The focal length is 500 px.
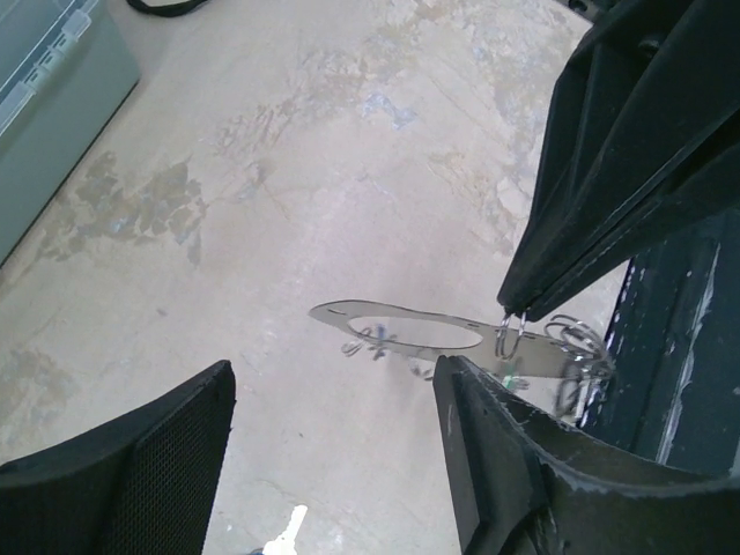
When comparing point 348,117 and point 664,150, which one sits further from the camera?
point 348,117

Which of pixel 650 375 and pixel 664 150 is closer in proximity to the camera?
pixel 664 150

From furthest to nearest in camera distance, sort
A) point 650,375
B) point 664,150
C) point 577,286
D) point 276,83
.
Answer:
point 276,83
point 650,375
point 577,286
point 664,150

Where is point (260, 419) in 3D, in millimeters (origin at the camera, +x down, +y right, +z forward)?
(120, -93, 419)

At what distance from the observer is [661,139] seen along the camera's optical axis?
0.104 m

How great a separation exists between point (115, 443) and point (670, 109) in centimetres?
12.0

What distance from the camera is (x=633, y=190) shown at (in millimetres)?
114

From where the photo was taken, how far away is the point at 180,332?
0.450 metres

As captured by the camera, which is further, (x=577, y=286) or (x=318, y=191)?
(x=318, y=191)

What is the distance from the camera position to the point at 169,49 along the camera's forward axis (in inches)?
22.10

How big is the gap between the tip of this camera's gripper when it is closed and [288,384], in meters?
0.294

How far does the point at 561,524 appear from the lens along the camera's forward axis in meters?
0.066

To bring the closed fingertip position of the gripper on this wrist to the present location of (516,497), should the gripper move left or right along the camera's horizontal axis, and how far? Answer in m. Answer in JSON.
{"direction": "right", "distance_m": 0.033}

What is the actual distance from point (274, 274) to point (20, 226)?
260mm

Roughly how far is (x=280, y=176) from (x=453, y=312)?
0.217m

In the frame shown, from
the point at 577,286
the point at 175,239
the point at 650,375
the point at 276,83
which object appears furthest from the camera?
the point at 276,83

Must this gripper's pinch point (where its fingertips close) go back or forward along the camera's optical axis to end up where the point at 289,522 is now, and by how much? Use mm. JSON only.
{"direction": "forward", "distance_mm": 243}

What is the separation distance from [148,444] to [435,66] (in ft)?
1.694

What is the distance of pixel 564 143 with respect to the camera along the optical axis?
152mm

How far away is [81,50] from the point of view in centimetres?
44.9

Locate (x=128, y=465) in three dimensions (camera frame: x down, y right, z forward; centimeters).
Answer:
(3.0, -3.8, 7.8)

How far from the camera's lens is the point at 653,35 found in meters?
0.122

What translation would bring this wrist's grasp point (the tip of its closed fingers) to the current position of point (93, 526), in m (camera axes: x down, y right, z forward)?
(0.009, -0.031, -0.079)

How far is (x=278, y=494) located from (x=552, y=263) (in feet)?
1.123

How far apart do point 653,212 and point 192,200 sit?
17.91 inches

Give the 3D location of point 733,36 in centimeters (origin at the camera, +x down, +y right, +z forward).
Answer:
(-4.2, 6.3, 8.6)

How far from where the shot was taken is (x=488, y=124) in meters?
0.495
